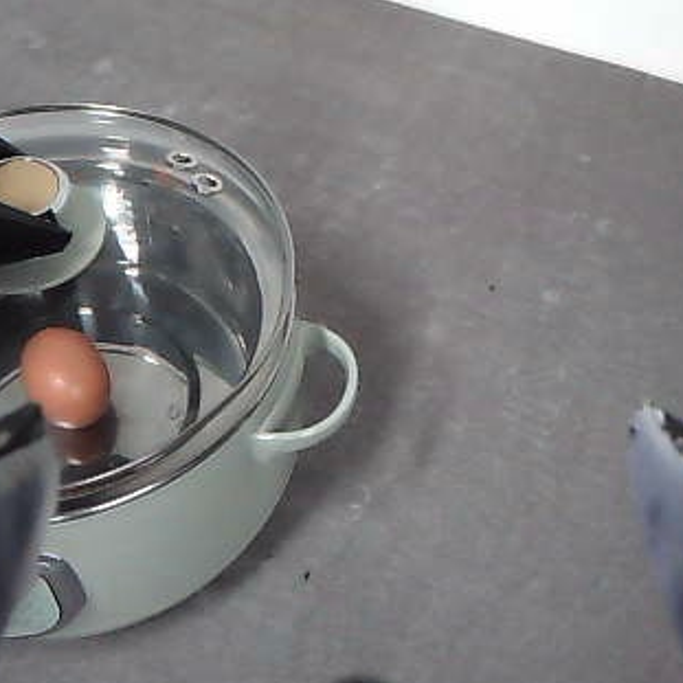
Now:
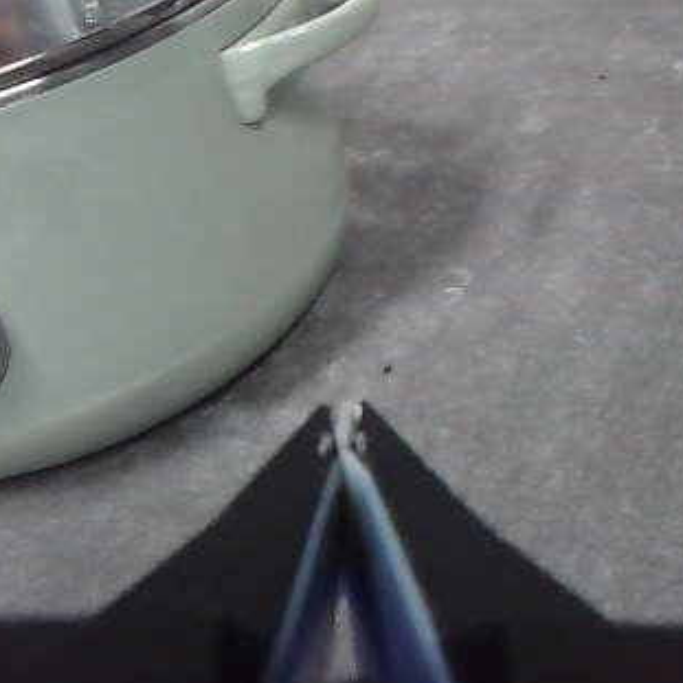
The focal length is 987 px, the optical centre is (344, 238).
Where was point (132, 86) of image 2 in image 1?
[199, 477]
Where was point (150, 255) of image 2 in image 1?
[183, 550]
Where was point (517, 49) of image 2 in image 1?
[436, 222]
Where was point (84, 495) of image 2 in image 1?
[102, 644]
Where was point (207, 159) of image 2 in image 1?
[230, 493]
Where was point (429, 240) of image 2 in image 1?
[346, 445]
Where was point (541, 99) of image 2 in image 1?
[444, 298]
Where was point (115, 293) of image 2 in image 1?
[158, 572]
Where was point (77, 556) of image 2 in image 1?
out of view
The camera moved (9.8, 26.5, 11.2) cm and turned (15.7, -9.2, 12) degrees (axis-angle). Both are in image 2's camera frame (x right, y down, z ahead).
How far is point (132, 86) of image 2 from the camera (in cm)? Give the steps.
Match in image 1: (199, 477)
Lens distortion: small
With the camera's turn undone = (199, 477) rotated by (-15.7, 9.2, -12) degrees = (440, 799)
Disparity in y = 799 - 86 = 713 px
Pixels from centre = 799 - 238 = 561 px
Depth = (focal length * move down - pixels from centre * move ahead) / disparity = (987 * 26.5 - 561 * 11.2) / 713 = (26155.5 - 6283.2) / 713 = 19872.3 / 713 = 27.9 cm
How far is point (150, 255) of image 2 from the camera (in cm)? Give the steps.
Match in image 1: (183, 550)
Lens distortion: small
With the camera's turn undone = (183, 550) rotated by (-15.7, 9.2, -12) degrees = (440, 893)
Disparity in y = 893 - 255 = 638 px
Pixels from centre = 893 - 238 = 655 px
Depth = (focal length * move down - pixels from centre * move ahead) / disparity = (987 * 26.5 - 655 * 11.2) / 638 = (26155.5 - 7336) / 638 = 18819.5 / 638 = 29.5 cm
